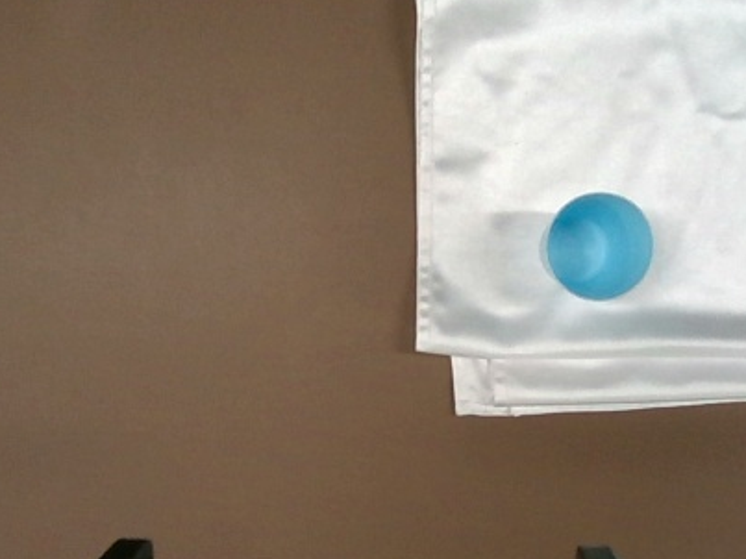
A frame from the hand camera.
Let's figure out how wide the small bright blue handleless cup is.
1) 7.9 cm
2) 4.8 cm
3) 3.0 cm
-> 1
